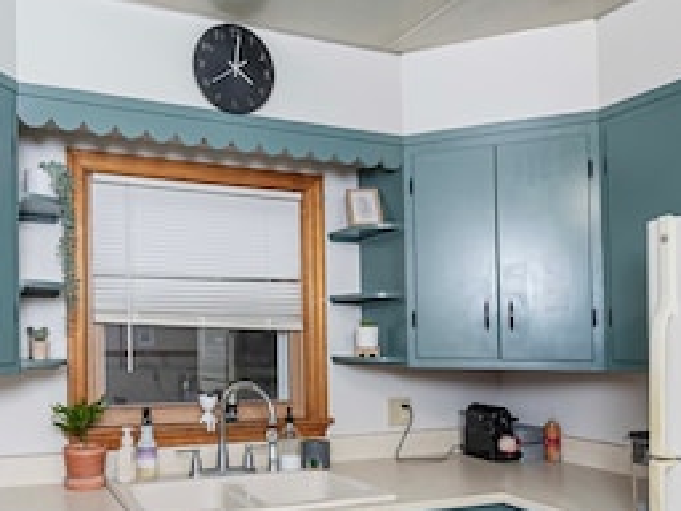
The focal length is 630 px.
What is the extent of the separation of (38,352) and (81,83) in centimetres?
88

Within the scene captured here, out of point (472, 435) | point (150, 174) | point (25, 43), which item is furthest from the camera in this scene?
point (472, 435)

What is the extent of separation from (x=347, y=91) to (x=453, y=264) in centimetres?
75

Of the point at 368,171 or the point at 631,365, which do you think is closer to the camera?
the point at 631,365

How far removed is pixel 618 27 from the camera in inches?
98.0

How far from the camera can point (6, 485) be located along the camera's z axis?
186 cm

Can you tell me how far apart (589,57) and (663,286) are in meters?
1.18

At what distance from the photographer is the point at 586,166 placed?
246cm

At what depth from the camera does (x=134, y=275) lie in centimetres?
223

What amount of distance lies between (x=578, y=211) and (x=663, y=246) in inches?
30.8

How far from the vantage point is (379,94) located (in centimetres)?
260

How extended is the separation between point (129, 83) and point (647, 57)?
1.66 m

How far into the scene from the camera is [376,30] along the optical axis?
8.16 ft

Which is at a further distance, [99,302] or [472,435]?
[472,435]

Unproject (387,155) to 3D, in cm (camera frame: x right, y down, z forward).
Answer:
(13, -35, 257)

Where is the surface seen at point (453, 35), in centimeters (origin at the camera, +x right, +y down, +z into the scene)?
(36, -76, 259)

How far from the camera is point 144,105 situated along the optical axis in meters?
2.06

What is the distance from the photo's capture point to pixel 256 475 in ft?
7.18

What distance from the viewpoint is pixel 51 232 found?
210 cm

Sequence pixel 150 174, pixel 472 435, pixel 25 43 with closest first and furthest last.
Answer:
pixel 25 43 < pixel 150 174 < pixel 472 435

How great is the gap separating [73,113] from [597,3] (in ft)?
5.76

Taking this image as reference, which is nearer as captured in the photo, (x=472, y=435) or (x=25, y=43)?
(x=25, y=43)

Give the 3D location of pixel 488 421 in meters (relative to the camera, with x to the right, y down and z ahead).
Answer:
(0.57, 0.71, 2.70)
